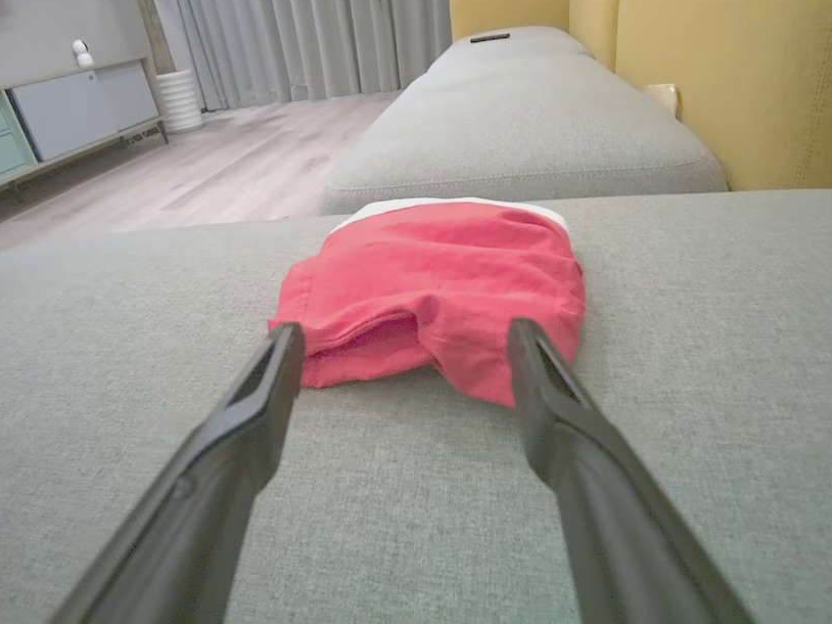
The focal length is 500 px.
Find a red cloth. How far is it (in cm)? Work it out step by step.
Position in the image: (426, 274)
Edges: (284, 284), (583, 313)
Size in the image = sqrt((583 - 284)^2 + (313 - 284)^2) = 300 px
Actual size: about 15.9 cm
Depth = focal length * actual size / size in the image = 500 * 15.9 / 300 = 26.5 cm
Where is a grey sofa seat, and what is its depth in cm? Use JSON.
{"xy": [517, 126], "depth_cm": 74.6}
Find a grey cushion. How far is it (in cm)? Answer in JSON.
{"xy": [813, 364], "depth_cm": 22.8}
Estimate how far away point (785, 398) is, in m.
0.214
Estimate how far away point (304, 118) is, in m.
3.253
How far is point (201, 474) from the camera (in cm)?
7.2
